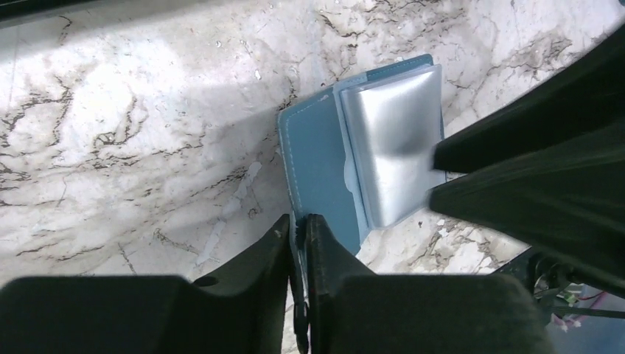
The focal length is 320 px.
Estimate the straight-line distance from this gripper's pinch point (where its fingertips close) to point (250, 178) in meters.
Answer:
0.044

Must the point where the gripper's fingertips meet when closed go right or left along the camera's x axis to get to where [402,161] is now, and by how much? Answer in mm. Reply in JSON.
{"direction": "right", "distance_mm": 61}

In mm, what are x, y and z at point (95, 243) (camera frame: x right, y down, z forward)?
(-101, 29, 145)

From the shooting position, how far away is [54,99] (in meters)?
0.128

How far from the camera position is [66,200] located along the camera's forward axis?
13.6 cm

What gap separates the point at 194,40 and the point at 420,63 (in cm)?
13.9

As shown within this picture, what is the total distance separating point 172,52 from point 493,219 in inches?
6.28

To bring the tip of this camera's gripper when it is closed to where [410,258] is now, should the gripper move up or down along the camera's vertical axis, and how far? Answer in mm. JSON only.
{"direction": "down", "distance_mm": 43}

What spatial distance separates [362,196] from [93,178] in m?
0.141

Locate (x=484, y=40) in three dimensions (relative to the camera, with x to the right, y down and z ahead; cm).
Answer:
(13.3, -11.1, 24.9)

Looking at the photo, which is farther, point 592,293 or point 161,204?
point 592,293

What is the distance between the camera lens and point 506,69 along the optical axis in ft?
0.886

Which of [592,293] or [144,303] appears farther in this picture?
[592,293]

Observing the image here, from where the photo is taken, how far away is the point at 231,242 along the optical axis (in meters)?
0.177

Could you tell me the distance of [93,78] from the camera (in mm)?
133

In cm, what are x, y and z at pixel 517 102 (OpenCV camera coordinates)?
(9.1, -3.5, 14.2)

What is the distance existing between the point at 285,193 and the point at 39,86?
120 millimetres

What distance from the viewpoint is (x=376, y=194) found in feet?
0.645

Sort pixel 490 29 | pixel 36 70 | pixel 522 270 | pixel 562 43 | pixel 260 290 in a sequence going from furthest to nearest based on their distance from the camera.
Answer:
1. pixel 522 270
2. pixel 562 43
3. pixel 490 29
4. pixel 36 70
5. pixel 260 290

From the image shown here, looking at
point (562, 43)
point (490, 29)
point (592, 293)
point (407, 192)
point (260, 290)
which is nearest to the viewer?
point (260, 290)

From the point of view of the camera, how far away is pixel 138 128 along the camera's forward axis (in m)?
0.144

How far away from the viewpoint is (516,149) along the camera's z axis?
0.492ft

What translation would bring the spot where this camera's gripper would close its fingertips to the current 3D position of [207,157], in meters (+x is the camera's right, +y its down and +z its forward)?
(-0.048, -0.030, 0.013)

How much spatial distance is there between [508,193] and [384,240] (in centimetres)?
12.3

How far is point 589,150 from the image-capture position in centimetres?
10.3

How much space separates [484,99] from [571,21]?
0.144 meters

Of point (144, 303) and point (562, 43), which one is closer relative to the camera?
point (144, 303)
